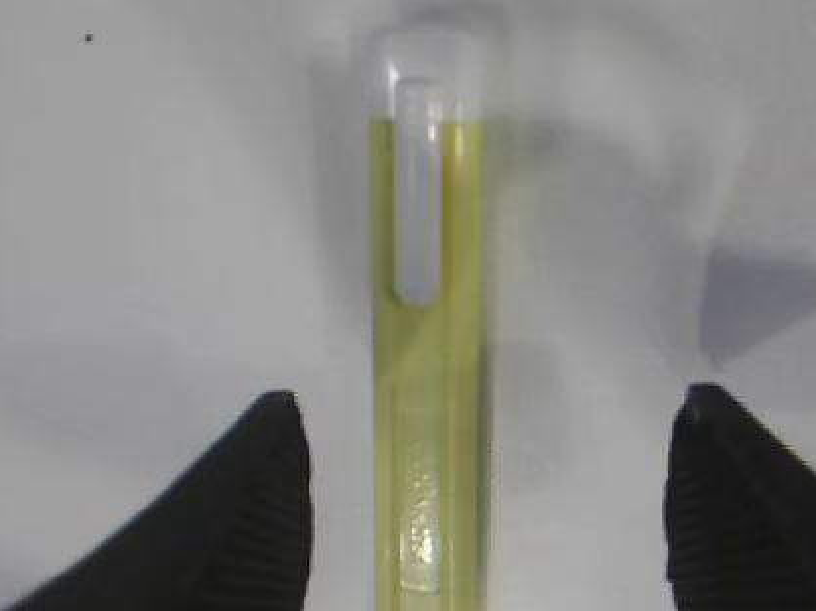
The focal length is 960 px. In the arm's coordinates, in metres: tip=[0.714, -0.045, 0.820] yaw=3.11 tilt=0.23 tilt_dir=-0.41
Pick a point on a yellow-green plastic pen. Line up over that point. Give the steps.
Yellow-green plastic pen: at (430, 426)
Where the gripper would land: (512, 331)
Gap right in the picture ≈ -0.011 m
Gap up in the picture ≈ -0.014 m
Picture right, in the arm's axes = (cos(yaw), sin(yaw)) = (cos(3.11), sin(3.11)) = (-1.000, 0.032)
Picture up, in the arm's axes = (-sin(yaw), cos(yaw)) = (-0.032, -1.000)
Move = gap right × picture right + gap up × picture up = -0.011 × (-1.000, 0.032) + (-0.014) × (-0.032, -1.000) = (0.011, 0.014) m
New position = tip + move = (0.714, -0.045) + (0.011, 0.014) = (0.725, -0.031) m
Distance to move = √(0.011² + 0.014²) = 0.018 m
Lined up already (within 0.02 m)? 0.018 < 0.02, so yes
